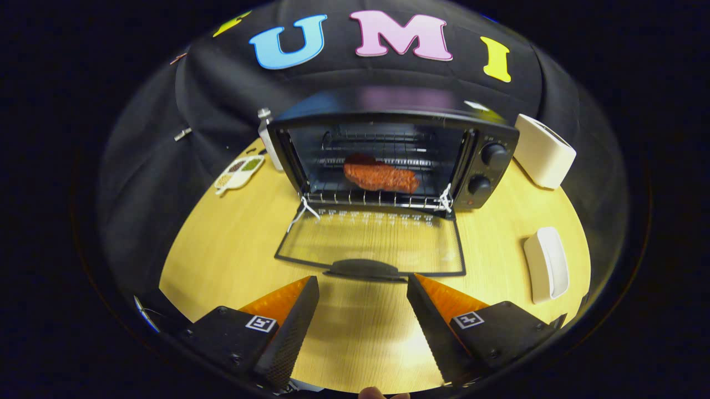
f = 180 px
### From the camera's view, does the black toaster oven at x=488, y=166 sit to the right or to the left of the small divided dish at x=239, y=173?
right

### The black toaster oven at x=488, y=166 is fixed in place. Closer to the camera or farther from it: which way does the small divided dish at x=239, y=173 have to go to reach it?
closer

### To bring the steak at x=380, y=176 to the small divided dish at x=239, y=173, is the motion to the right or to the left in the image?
left

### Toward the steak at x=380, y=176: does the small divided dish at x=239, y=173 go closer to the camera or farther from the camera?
closer

